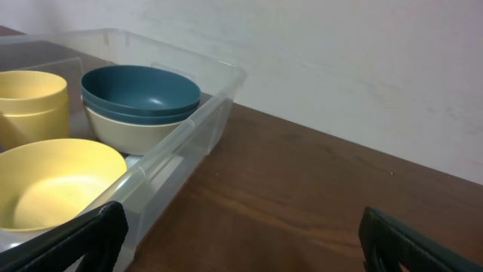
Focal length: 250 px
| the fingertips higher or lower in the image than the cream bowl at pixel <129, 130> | lower |
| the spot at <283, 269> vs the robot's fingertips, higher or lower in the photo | lower |
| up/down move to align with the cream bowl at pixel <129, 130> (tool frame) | 0.05 metres down |
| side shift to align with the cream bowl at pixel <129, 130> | 0.14 metres left |
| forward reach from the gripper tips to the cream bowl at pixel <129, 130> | 0.21 metres |
